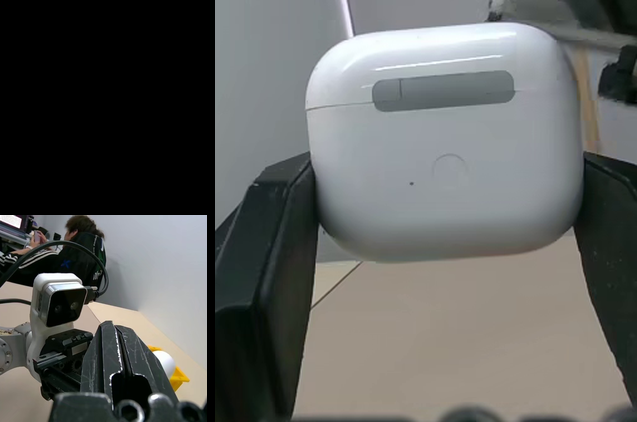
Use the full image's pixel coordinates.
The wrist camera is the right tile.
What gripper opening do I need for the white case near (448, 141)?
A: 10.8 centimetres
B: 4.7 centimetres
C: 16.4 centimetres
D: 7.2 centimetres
B: 4.7 centimetres

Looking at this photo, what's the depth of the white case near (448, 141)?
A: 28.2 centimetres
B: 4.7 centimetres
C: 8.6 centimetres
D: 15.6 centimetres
C: 8.6 centimetres

